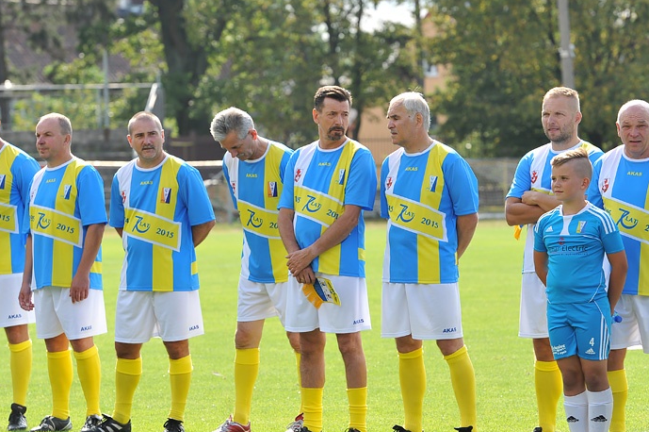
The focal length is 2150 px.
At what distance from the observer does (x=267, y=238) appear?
568 inches

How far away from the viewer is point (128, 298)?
1424 cm

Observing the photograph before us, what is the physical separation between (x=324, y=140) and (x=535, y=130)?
6071 centimetres

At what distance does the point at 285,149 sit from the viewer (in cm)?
1475

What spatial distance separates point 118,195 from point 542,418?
343cm

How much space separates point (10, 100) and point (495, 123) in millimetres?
21069

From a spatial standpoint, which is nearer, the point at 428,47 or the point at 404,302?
the point at 404,302

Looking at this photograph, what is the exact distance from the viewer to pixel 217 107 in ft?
249

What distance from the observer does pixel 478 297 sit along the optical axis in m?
28.2

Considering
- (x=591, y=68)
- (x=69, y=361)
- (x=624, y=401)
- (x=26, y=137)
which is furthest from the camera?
(x=591, y=68)

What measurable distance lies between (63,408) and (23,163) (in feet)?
6.01

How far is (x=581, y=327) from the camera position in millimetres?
11567

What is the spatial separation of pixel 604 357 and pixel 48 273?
4.40 meters

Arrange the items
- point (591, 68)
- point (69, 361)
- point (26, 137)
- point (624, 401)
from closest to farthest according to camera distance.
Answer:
point (624, 401)
point (69, 361)
point (26, 137)
point (591, 68)

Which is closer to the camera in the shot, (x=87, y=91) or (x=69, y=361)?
(x=69, y=361)

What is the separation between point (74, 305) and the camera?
14.4 m

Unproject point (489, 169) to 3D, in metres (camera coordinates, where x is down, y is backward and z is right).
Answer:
(-1.38, -63.37, 4.86)

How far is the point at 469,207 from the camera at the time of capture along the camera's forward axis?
43.2 feet

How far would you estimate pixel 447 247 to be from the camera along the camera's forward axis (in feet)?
43.1

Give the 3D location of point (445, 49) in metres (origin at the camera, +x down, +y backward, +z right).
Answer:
(-5.64, -72.88, 4.09)

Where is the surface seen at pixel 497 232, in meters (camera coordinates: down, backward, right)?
(0.39, -50.25, 4.05)

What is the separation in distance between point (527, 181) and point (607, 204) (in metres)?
0.90

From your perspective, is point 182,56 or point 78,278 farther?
point 182,56
